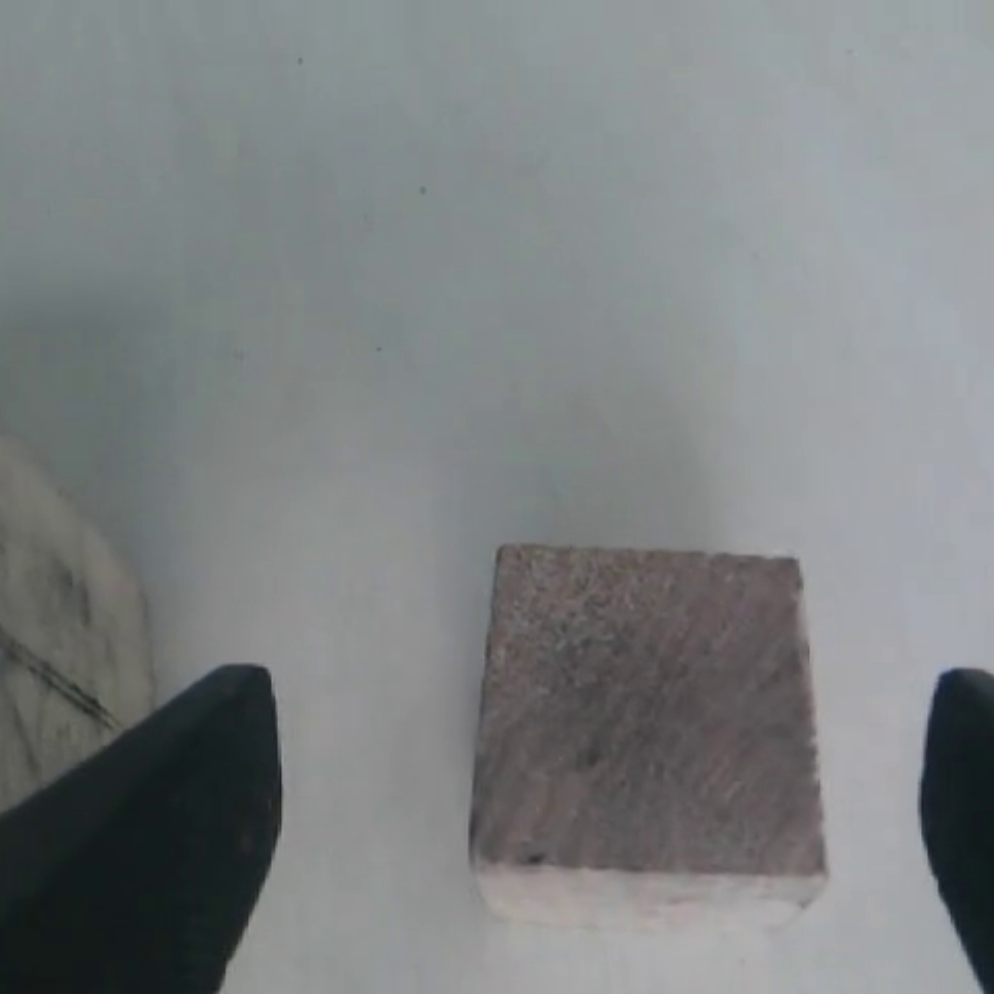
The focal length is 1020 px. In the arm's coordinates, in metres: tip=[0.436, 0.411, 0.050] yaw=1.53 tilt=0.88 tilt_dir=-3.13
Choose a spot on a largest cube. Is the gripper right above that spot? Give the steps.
Largest cube: at (647, 771)
Spot straight below the gripper: (601, 776)
Gap right in the picture ≈ 0.006 m
Gap up in the picture ≈ 0.000 m
Picture right, in the arm's axes = (cos(yaw), sin(yaw)) = (cos(1.53), sin(1.53)) = (0.041, 0.999)
Picture up, in the arm's axes = (-sin(yaw), cos(yaw)) = (-0.999, 0.041)
Move = gap right · picture right + gap up · picture up = 0.006 · (0.041, 0.999) + 0.000 · (-0.999, 0.041) = (0.000, 0.006) m
Goal = tip + move = (0.436, 0.411) + (0.000, 0.006) = (0.436, 0.417) m
Distance to move = √(0.000² + 0.006²) = 0.006 m
Lined up (within 0.02 m)? 0.006 < 0.02, so yes
